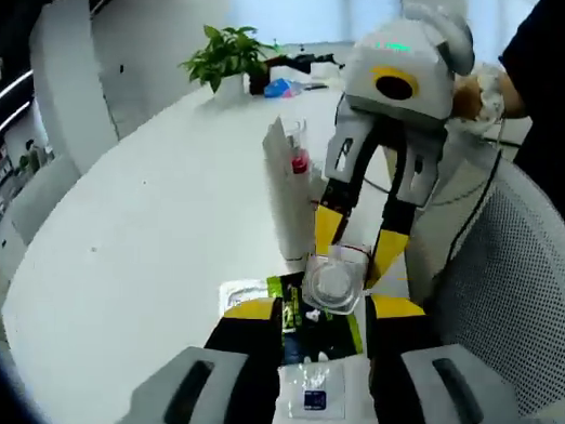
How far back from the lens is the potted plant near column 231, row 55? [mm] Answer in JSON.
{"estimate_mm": 745}

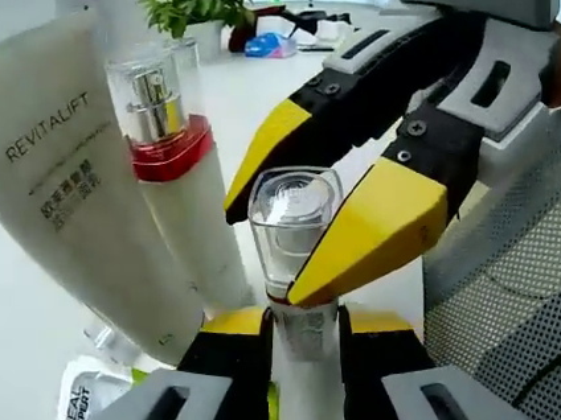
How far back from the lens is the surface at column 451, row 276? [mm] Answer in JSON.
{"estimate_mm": 183}

